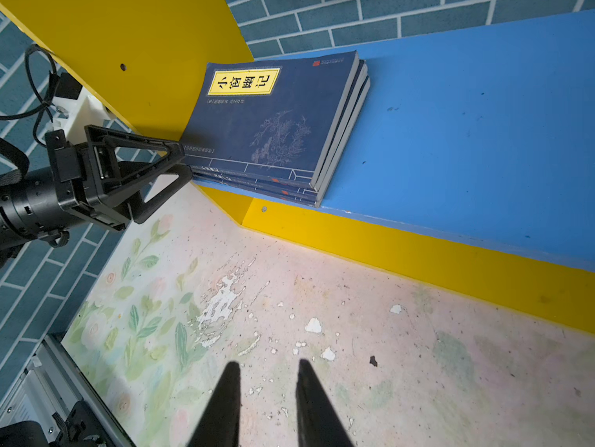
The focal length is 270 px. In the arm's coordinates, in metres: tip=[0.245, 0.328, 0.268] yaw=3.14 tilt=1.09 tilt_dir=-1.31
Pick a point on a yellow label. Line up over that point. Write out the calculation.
Yellow label: at (255, 80)
Going straight down, the gripper lands at: (366, 391)
Offset right in the image ≈ -0.031 m
Offset up in the image ≈ 0.268 m
Image right, in the arm's axes = (cos(yaw), sin(yaw)) = (cos(3.14), sin(3.14)) = (-1.000, 0.002)
Image up, in the arm's axes = (-sin(yaw), cos(yaw)) = (-0.002, -1.000)
Move = offset right × image right + offset up × image up = -0.031 × (-1.000, 0.002) + 0.268 × (-0.002, -1.000) = (0.030, -0.268) m
New position = tip + move = (0.245, 0.328) + (0.030, -0.268) = (0.275, 0.060) m
Distance to move = √(0.030² + (-0.268)²) = 0.270 m
Already lined up (within 0.02 m)? 0.270 ≥ 0.02, so no
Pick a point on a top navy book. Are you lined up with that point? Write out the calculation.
Top navy book: at (266, 116)
Going straight down, the gripper lands at: (366, 391)
Offset right in the image ≈ -0.023 m
Offset up in the image ≈ 0.215 m
Image right, in the arm's axes = (cos(yaw), sin(yaw)) = (cos(3.14), sin(3.14)) = (-1.000, 0.002)
Image up, in the arm's axes = (-sin(yaw), cos(yaw)) = (-0.002, -1.000)
Move = offset right × image right + offset up × image up = -0.023 × (-1.000, 0.002) + 0.215 × (-0.002, -1.000) = (0.023, -0.215) m
New position = tip + move = (0.245, 0.328) + (0.023, -0.215) = (0.268, 0.113) m
Distance to move = √(0.023² + (-0.215)²) = 0.216 m
Lined up (within 0.02 m)? 0.216 ≥ 0.02, so no
